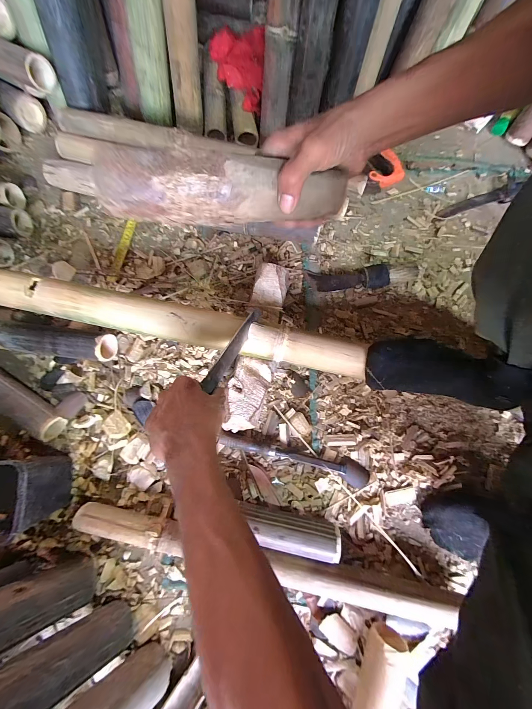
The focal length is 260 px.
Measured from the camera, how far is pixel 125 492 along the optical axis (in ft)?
1.614

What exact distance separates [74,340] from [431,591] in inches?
28.96

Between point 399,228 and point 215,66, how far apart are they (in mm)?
592

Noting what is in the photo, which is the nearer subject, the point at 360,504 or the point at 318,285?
the point at 360,504

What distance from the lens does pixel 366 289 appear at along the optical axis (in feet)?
1.900

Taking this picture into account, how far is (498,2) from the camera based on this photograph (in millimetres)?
525

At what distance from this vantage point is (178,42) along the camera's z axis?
0.504 metres

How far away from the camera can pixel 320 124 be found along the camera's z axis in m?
0.245

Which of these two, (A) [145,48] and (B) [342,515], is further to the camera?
(A) [145,48]

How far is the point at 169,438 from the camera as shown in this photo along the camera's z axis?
29.4 cm

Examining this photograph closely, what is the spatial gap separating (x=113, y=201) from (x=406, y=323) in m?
0.551

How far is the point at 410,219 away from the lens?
0.616 meters

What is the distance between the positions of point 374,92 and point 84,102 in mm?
652

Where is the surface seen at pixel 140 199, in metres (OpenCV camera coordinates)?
(-0.122, -0.150, 0.256)

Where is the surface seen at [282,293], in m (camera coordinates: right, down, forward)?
(0.033, -0.122, 0.532)

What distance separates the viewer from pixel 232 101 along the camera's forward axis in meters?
0.643

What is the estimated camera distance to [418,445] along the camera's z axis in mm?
503

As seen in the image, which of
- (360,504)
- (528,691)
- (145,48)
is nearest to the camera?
(528,691)

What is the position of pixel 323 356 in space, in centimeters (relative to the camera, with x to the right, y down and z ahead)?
(10.0, 0.3, 46.2)

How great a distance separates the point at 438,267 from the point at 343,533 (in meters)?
0.586

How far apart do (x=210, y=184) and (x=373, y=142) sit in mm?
172

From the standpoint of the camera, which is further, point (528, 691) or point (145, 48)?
point (145, 48)

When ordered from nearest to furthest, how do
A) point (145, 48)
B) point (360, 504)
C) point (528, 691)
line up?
point (528, 691), point (360, 504), point (145, 48)
